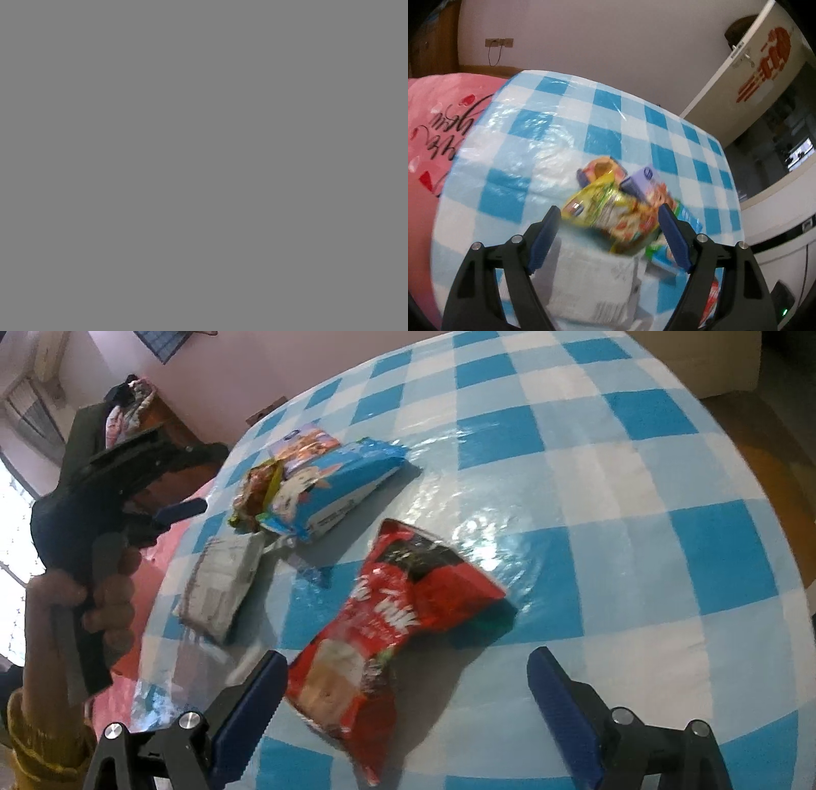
Question: If I'm looking through this camera, how far away is the surface at (x=617, y=164)?
Answer: 20.9cm

Question: If I'm looking through this camera, how far away is the pale wall at (x=599, y=33)?
Answer: 84.0cm

Question: If I'm looking through this camera, how far away is the surface at (x=615, y=62)?
Answer: 104.9cm

Question: If I'm looking through this camera, how far away is the surface at (x=559, y=125)?
Answer: 21.9cm

Question: If I'm looking through this camera, how far away is the surface at (x=563, y=219)?
Answer: 15.9cm

